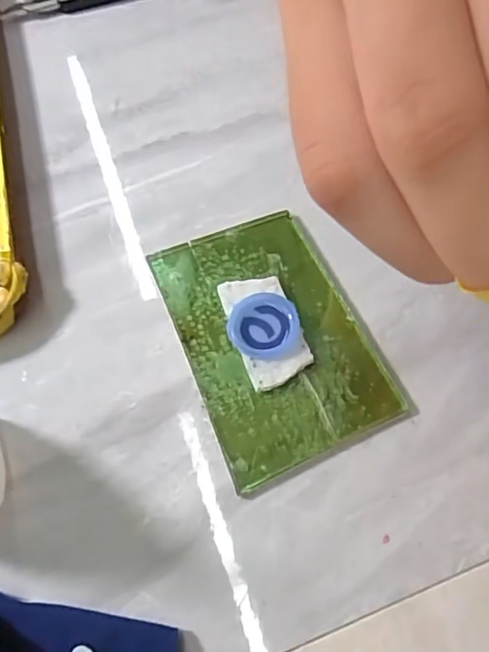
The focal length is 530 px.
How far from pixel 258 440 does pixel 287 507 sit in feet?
0.085

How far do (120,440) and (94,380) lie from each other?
0.091 ft

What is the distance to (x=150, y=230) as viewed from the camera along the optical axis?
24.2 cm

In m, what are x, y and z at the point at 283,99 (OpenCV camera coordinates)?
(0.023, -0.110, 0.267)

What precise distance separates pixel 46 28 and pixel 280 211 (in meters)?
0.175

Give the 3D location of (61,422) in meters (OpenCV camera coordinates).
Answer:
(-0.066, 0.038, 0.209)

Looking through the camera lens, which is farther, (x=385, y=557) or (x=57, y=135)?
(x=57, y=135)

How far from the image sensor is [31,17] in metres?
0.307

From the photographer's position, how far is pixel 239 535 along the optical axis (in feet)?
0.593

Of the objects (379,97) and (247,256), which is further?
(247,256)

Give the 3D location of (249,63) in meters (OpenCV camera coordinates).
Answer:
(0.006, -0.133, 0.281)

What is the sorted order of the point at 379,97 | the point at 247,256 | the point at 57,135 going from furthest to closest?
the point at 57,135, the point at 247,256, the point at 379,97

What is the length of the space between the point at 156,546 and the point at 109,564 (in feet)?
0.053

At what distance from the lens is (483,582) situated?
0.165 m

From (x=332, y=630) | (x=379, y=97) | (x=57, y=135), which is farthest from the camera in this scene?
(x=57, y=135)

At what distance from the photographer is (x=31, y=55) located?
300 millimetres

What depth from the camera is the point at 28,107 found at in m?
0.284

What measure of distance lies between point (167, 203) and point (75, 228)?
0.041 metres

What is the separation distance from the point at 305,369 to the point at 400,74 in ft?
0.442

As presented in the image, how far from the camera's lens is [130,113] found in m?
0.273

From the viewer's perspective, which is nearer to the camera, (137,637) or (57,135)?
(137,637)

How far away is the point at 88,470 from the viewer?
200mm

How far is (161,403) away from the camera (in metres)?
0.207
